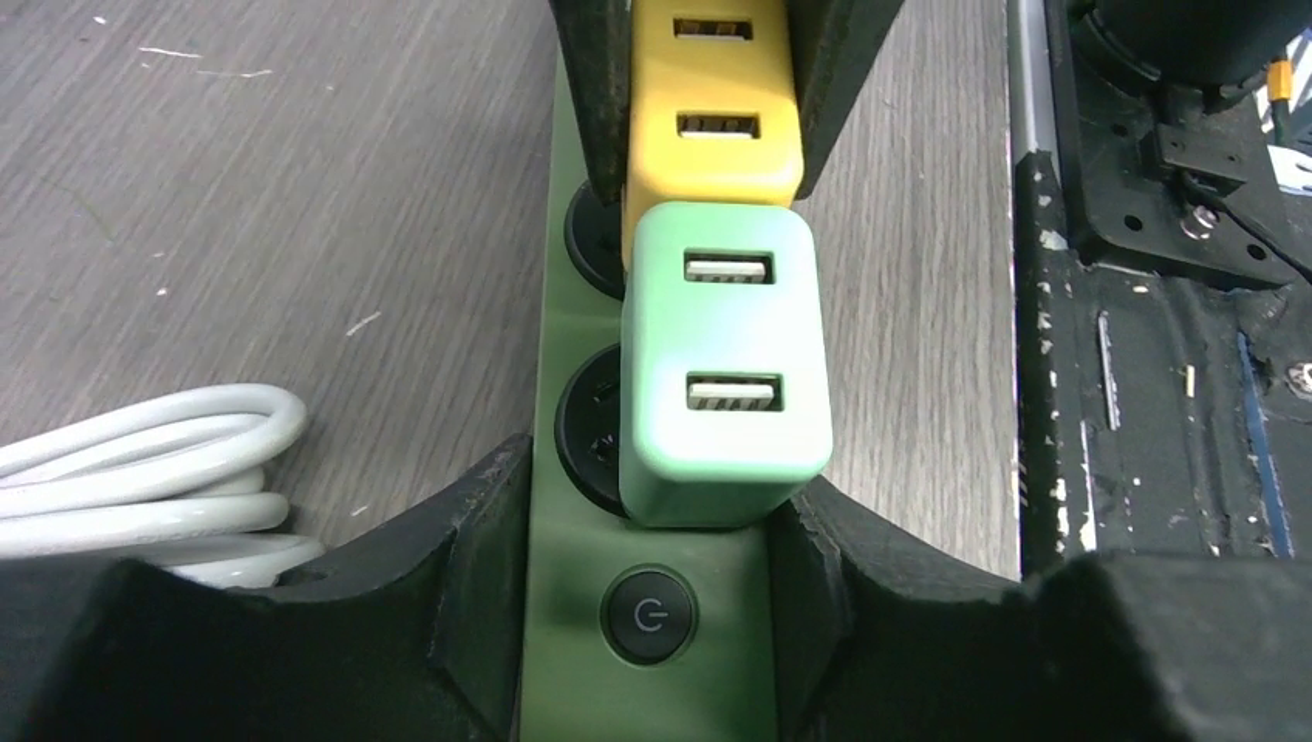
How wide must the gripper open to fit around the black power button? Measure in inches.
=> around 0.6 inches
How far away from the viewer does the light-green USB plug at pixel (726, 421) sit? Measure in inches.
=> around 3.2 inches
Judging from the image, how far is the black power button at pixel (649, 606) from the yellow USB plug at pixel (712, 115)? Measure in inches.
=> around 3.2 inches
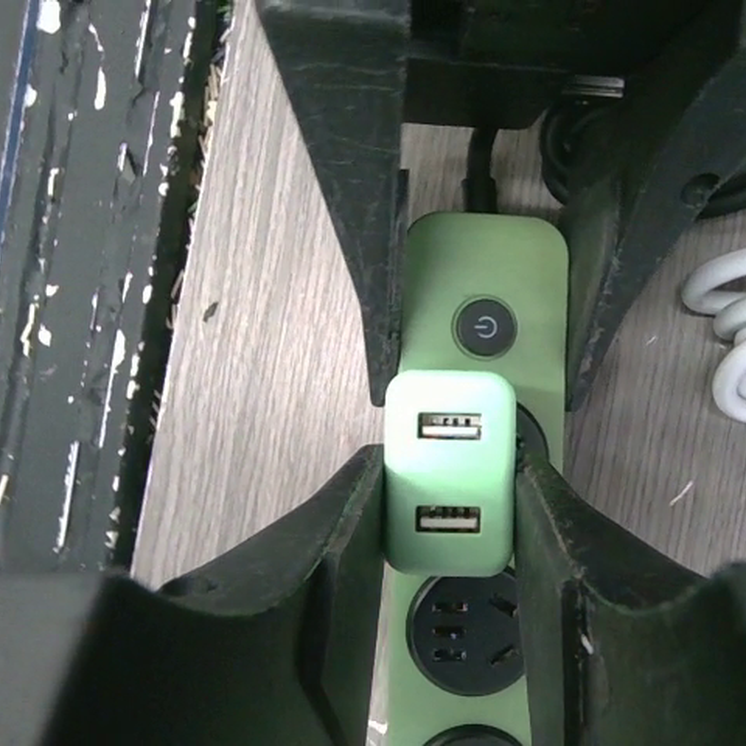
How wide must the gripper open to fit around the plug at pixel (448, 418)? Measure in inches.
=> around 1.0 inches
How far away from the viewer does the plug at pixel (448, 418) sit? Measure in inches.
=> around 5.1 inches
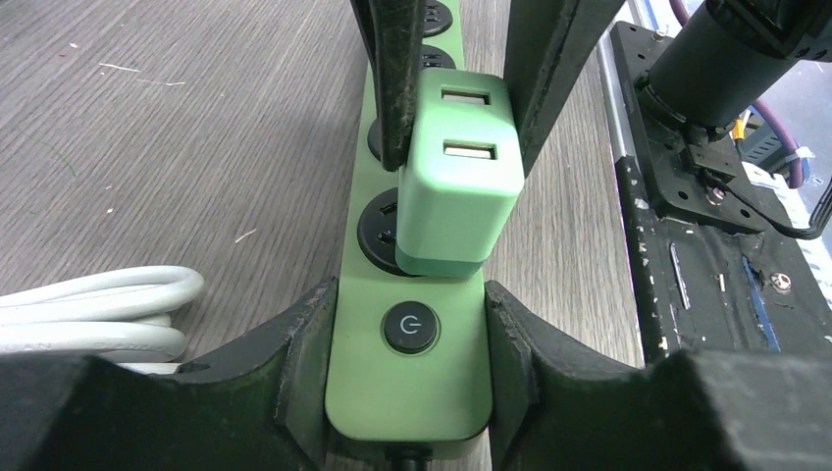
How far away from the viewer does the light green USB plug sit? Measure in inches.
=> around 3.7 inches
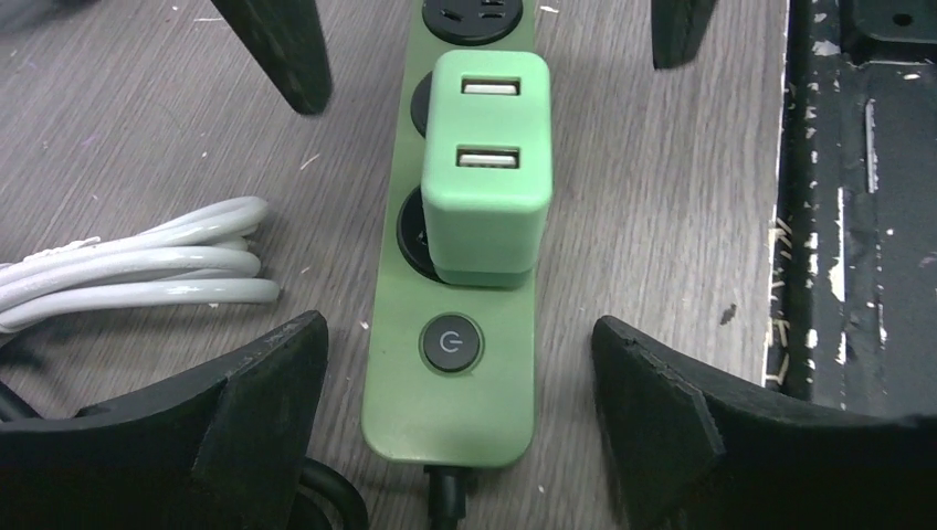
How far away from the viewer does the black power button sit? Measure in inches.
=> around 5.0 inches
